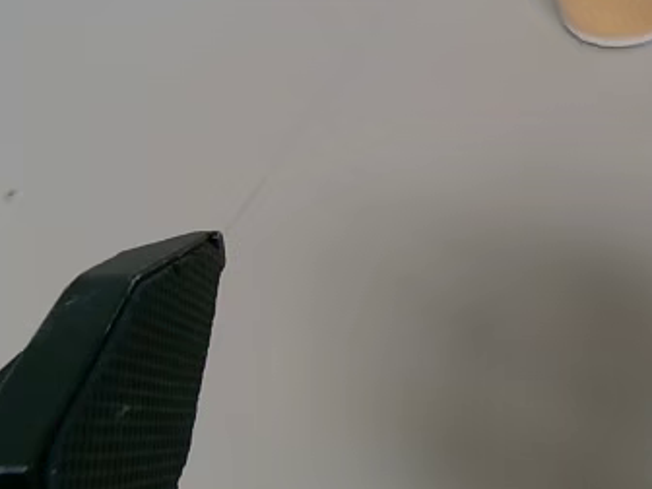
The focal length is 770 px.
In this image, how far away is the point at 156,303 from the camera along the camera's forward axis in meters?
0.081

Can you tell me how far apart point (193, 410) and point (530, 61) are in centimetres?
27.5

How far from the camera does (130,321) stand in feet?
0.244

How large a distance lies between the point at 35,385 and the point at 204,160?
0.314m

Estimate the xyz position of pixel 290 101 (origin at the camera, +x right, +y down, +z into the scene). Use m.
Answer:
(-0.017, -0.070, 0.374)

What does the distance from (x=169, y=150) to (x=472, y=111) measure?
155mm

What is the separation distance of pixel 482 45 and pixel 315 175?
3.84 inches

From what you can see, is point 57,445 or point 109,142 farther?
point 109,142

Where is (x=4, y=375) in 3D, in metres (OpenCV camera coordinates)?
(-0.028, 0.011, 0.070)

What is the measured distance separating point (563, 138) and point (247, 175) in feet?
0.473

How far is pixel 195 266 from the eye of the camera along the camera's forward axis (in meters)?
0.093

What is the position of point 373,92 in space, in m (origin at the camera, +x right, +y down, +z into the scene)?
(0.022, -0.071, 0.355)

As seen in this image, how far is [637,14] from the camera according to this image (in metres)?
0.289

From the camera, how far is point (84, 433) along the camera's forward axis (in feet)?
0.218

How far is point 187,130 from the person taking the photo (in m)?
0.393

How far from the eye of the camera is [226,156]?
14.59 inches

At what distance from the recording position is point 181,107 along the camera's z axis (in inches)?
15.93

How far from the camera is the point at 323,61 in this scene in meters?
0.381
